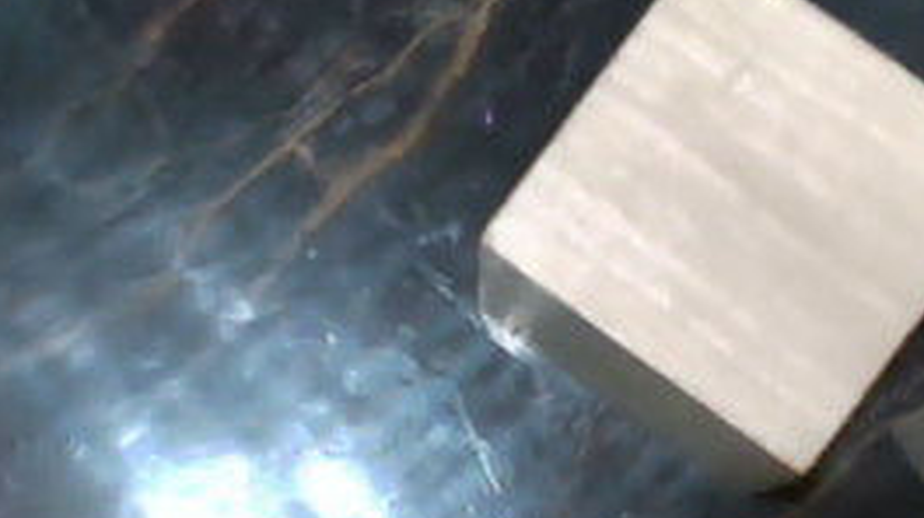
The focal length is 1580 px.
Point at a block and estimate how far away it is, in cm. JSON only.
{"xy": [750, 211], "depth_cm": 23.7}
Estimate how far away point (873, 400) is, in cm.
29.2
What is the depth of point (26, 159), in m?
0.297
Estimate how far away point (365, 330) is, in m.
0.294
